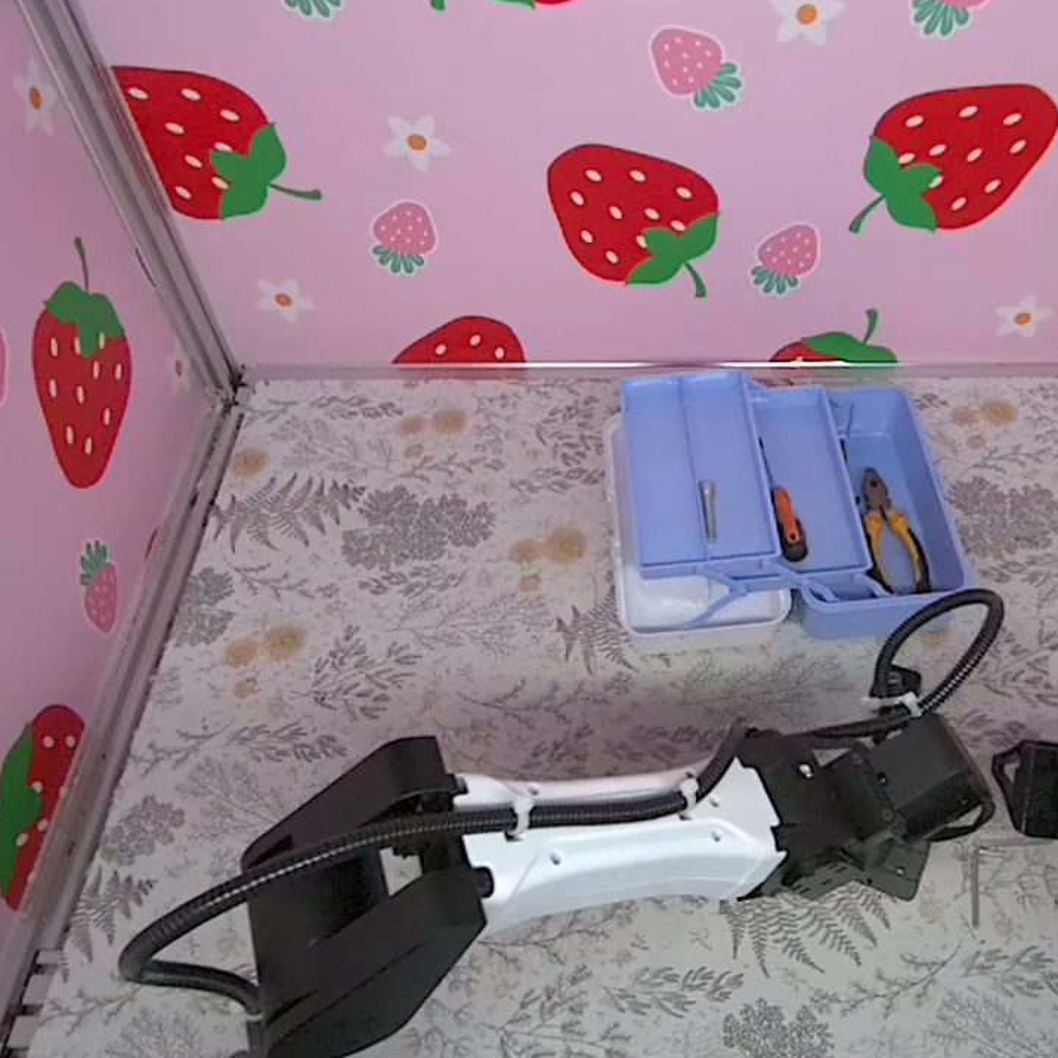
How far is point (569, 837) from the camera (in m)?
0.493
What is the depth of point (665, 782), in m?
0.539
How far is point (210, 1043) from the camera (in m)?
0.802
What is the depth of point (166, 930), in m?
0.396
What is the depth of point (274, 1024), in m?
0.453
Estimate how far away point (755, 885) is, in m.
0.584
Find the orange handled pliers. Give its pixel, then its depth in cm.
(882, 514), 109.1 cm
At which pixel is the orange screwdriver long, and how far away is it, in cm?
(788, 516), 100.2 cm
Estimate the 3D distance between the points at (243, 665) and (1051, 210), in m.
0.916
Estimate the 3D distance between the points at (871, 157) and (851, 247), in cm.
10.3
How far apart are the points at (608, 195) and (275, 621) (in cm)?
53.5
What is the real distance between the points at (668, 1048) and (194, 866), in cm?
41.5
